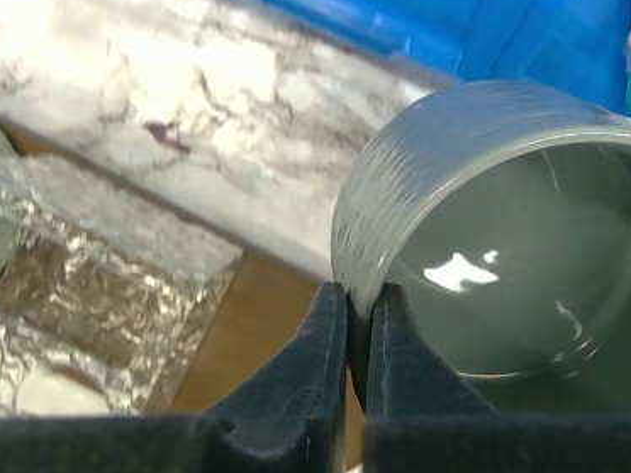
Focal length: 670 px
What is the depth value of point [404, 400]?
Roughly 8.2 cm.
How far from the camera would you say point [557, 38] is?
Roughly 33.0 cm.
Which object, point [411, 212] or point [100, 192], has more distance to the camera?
Point [100, 192].
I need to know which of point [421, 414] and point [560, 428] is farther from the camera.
Point [421, 414].
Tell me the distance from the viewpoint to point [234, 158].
Roughly 35.7 cm.
